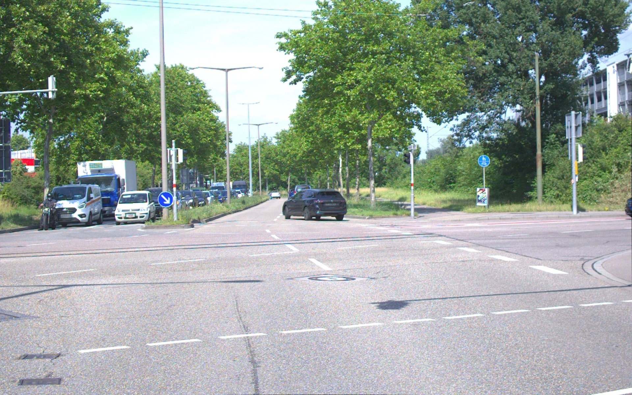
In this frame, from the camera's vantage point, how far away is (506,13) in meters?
64.4

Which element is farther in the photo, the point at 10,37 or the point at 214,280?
the point at 10,37

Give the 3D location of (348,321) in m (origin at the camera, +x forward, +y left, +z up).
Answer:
(11.89, -0.37, -1.34)

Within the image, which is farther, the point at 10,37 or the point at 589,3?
the point at 589,3

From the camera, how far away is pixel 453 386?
8199 millimetres

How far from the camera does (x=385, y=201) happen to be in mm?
59632

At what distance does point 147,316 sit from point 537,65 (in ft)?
174

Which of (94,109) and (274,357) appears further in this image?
(94,109)

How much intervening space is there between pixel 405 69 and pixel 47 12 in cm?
1761

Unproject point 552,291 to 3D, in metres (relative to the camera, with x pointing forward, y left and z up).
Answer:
(15.04, -3.19, -1.30)

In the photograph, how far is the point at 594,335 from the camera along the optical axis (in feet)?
35.6

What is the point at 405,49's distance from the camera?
5826 centimetres

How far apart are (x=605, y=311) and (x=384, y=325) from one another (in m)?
2.89

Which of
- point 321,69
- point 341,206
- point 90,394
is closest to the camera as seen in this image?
point 90,394

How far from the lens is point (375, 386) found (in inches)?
328

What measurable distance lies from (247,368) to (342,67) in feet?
181

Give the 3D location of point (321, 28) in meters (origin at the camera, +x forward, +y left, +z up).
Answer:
(59.95, -0.40, 8.71)

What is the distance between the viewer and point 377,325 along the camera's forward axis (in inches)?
457

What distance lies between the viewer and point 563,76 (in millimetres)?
67138

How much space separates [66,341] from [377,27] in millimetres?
47526

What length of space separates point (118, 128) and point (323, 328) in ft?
225

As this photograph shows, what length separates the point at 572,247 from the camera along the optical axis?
82.4ft

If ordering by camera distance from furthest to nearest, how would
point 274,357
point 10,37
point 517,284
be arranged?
point 10,37 → point 517,284 → point 274,357
